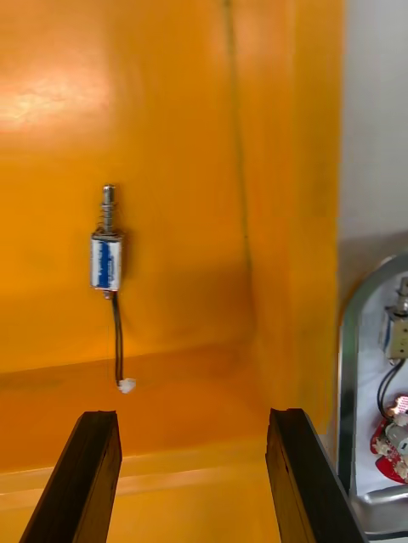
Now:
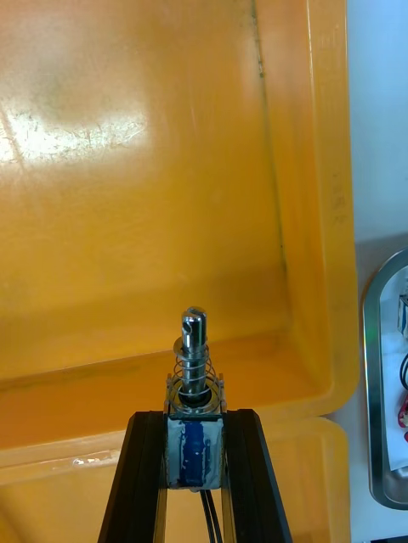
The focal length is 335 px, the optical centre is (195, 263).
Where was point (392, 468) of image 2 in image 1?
[359, 494]
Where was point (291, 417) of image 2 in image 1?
[243, 459]
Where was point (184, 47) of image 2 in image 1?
out of view
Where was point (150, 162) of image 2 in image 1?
[75, 119]
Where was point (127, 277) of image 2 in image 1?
[49, 269]
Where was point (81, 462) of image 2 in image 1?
out of view
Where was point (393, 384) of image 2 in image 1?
[368, 407]
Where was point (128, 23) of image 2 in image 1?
out of view
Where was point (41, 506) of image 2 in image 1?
out of view
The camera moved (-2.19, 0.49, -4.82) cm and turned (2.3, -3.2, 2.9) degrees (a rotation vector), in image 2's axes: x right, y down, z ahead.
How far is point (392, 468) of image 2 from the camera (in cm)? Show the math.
In image 1: (359, 494)
Lens distortion: too large to triangulate
Estimated depth ≈ 30.4 cm
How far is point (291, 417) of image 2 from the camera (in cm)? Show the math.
In image 1: (243, 459)
Lens distortion: small
With the camera's turn undone = (243, 459) rotated by (-2.3, 3.2, -2.9) degrees = (274, 476)
Shift in y = 476 − 417 = 59 px
Pixels from centre = 476 − 263 = 213 px
Depth = (focal length × move down − pixels from centre × move ahead) / shift = (335 × 0.49 − 213 × (-4.82)) / 59 = (164.15 − (-1026.66)) / 59 = 1190.81 / 59 = 20.2 cm
